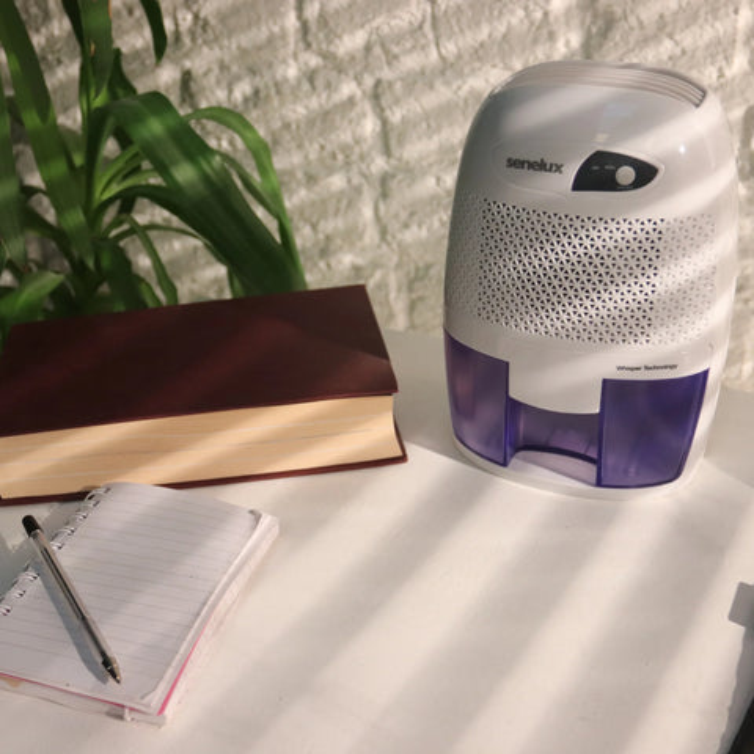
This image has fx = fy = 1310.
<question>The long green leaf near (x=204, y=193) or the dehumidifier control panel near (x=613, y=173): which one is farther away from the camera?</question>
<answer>The long green leaf</answer>
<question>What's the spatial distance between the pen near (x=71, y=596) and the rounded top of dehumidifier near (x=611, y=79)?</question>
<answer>40 cm</answer>
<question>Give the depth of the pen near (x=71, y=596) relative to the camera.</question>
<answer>69 cm</answer>
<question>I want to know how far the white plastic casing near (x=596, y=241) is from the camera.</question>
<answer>70 cm</answer>
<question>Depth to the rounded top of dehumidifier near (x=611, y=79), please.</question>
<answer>70 cm</answer>
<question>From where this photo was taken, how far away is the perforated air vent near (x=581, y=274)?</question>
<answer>71 cm</answer>
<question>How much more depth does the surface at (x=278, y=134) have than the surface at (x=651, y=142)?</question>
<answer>44 cm</answer>
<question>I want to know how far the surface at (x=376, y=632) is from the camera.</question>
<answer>69 cm</answer>
